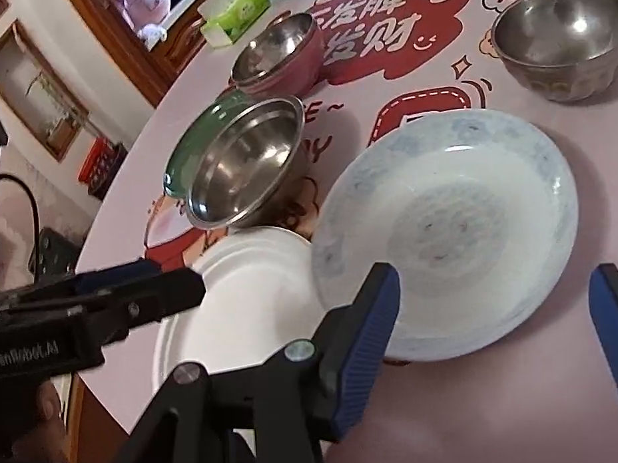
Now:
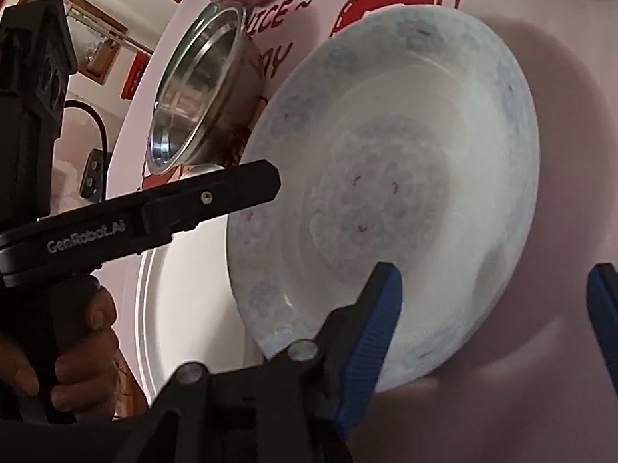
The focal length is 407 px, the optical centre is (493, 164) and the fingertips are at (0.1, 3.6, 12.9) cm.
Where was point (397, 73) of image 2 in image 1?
[451, 156]
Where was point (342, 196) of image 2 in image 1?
[417, 238]
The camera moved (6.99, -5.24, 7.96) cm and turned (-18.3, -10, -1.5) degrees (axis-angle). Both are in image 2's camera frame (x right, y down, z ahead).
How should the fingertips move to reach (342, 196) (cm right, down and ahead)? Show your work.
Same point in image 1: (417, 238)
Lens distortion: small
With the camera's turn undone = (417, 238) rotated by (18.3, 10, 1.5) degrees = (490, 105)
Disparity in x = 490 - 342 = 148 px
Pixels from centre = 490 - 493 = -3 px
Depth = (focal length × move right - pixels from centre × move ahead) / disparity = (407 × 6.99 - (-3) × 7.96) / 148 = (2844.93 - (-23.88)) / 148 = 2868.81 / 148 = 19.4 cm
Right of the camera ≈ -7.5 cm
Down from the camera ≈ 1.6 cm
From the fingertips = (right, down, depth) - fingertips = (-7.5, 1.6, 19.4) - (0.1, 3.6, 12.9) = (-7.6, -2.0, 6.5) cm
If I closed now, would that point be between the fingertips? no
